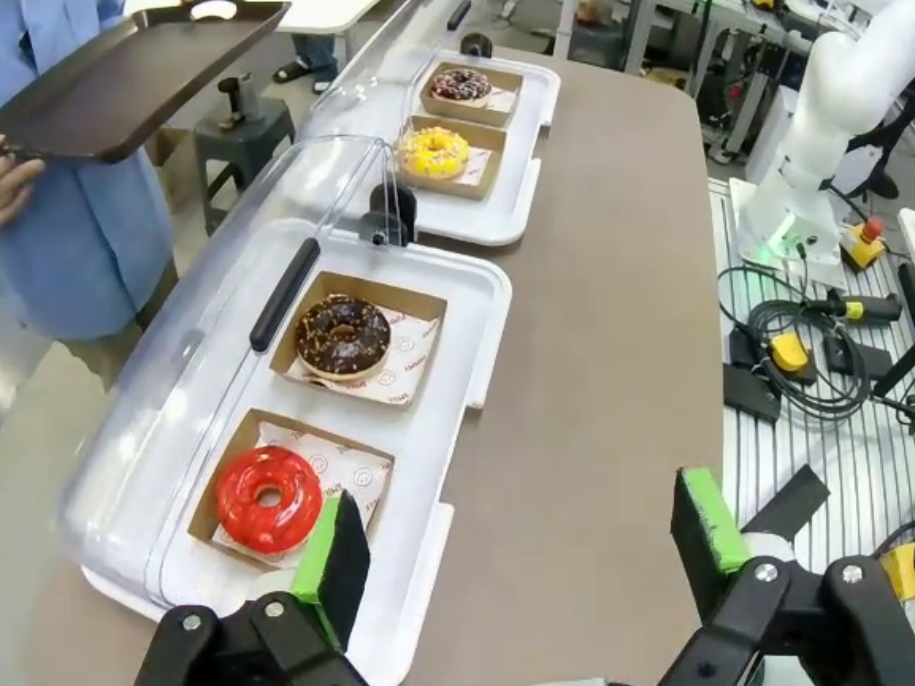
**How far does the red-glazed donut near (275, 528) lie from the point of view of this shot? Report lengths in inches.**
That's 17 inches.

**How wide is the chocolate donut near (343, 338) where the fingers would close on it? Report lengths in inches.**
That'd be about 4 inches.

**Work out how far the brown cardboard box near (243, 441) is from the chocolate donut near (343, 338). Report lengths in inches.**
Around 5 inches, point to point.

